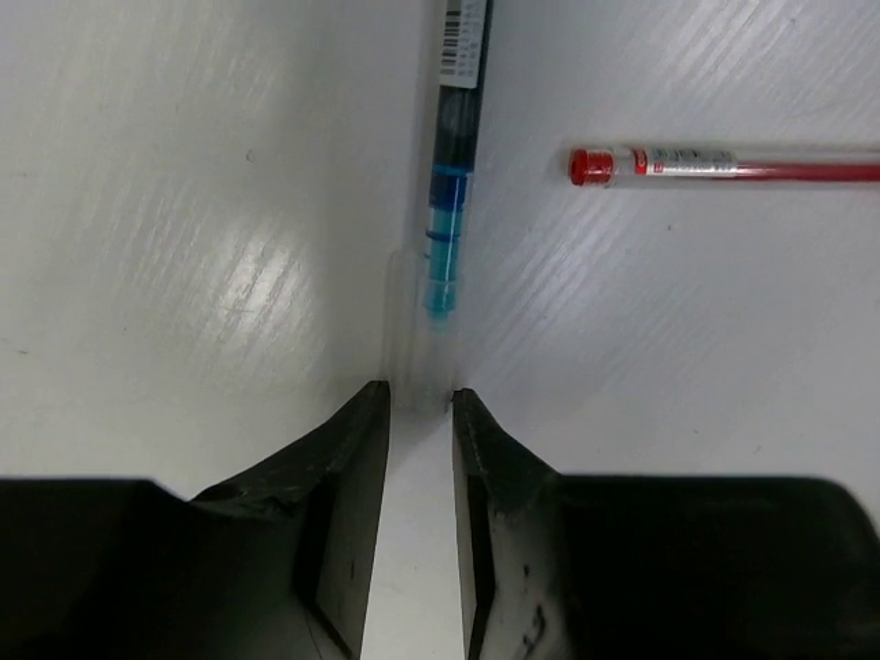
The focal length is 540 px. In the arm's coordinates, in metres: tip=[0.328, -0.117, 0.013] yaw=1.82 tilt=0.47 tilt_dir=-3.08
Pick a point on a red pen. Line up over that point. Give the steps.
Red pen: at (594, 165)
Where the gripper would land: (417, 389)
Error right in the image ≈ 0.040 m
Error up in the image ≈ 0.061 m
Image right, in the arm's axes = (cos(yaw), sin(yaw)) = (cos(1.82), sin(1.82)) = (-0.247, 0.969)
Image up, in the arm's axes = (-sin(yaw), cos(yaw)) = (-0.969, -0.247)
Move = error right × image right + error up × image up = 0.040 × (-0.247, 0.969) + 0.061 × (-0.969, -0.247) = (-0.069, 0.024) m
New position = tip + move = (0.328, -0.117) + (-0.069, 0.024) = (0.259, -0.093) m
Distance to move = √((-0.069)² + 0.024²) = 0.073 m
Lined up before the move (within 0.02 m)? 0.073 ≥ 0.02, so no
